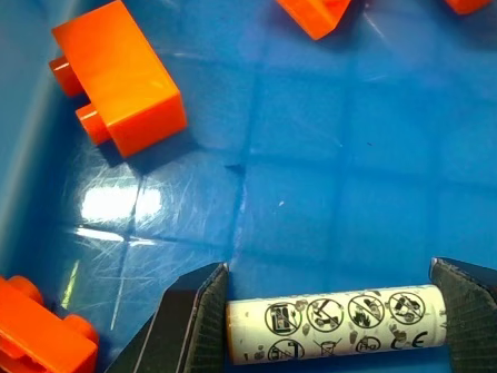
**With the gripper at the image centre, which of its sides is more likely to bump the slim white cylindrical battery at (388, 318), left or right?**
right

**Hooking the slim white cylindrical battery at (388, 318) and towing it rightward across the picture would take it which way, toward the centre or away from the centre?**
away from the centre

